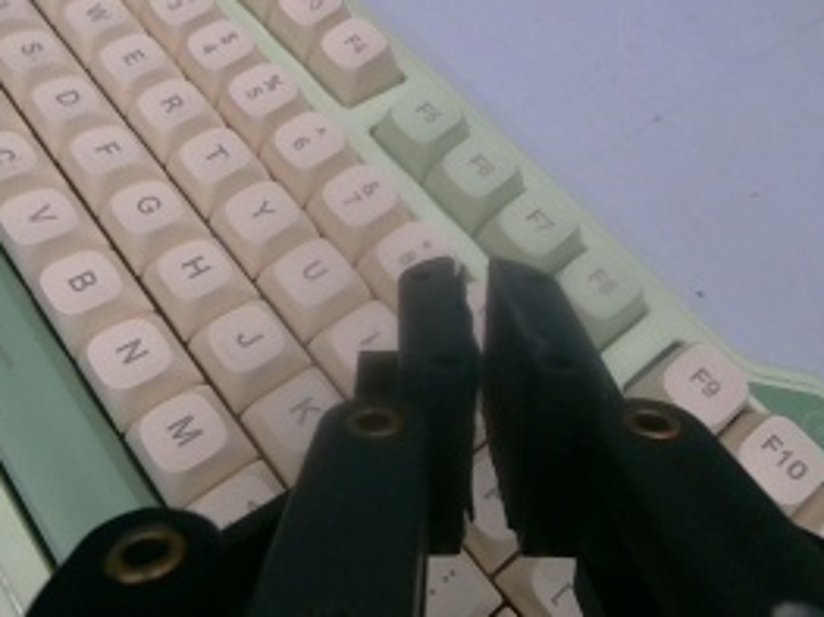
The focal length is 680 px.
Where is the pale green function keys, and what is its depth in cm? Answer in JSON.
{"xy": [490, 180], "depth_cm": 15.3}
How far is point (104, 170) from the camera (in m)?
0.146
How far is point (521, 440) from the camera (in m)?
0.078
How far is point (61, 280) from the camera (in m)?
0.131
